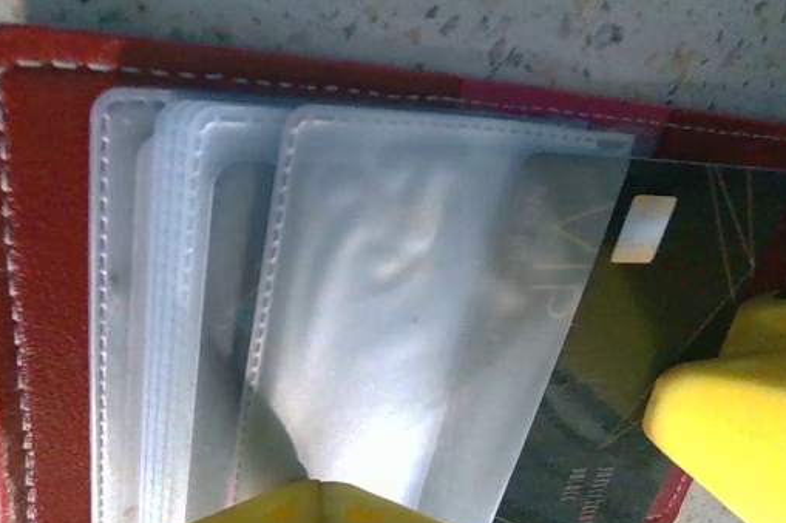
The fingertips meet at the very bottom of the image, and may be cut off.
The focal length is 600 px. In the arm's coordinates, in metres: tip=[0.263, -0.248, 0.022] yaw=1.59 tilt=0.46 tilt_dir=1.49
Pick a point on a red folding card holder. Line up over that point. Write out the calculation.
Red folding card holder: pixel (30, 79)
Where the gripper would land: (285, 460)
Gap right in the picture ≈ -0.027 m
Gap up in the picture ≈ 0.066 m
Picture right, in the arm's axes = (cos(yaw), sin(yaw)) = (cos(1.59), sin(1.59)) = (-0.019, 1.000)
Picture up, in the arm's axes = (-sin(yaw), cos(yaw)) = (-1.000, -0.019)
Move = gap right · picture right + gap up · picture up = -0.027 · (-0.019, 1.000) + 0.066 · (-1.000, -0.019) = (-0.065, -0.028) m
Goal = tip + move = (0.263, -0.248) + (-0.065, -0.028) = (0.198, -0.276) m
Distance to move = √((-0.065)² + (-0.028)²) = 0.071 m
Already lined up (within 0.02 m)? 0.071 ≥ 0.02, so no
